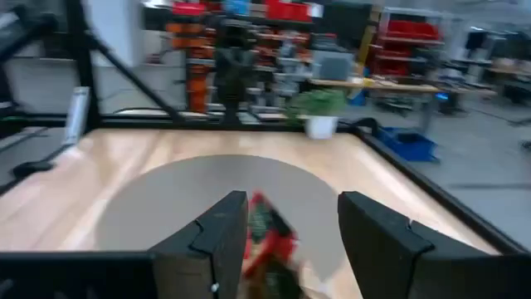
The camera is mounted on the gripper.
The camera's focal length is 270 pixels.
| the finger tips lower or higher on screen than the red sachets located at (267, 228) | higher |
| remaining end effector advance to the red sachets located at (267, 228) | 11.0 centimetres |
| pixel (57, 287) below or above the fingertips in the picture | below |
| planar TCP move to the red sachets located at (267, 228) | 1.0 centimetres left and 9.9 centimetres down |
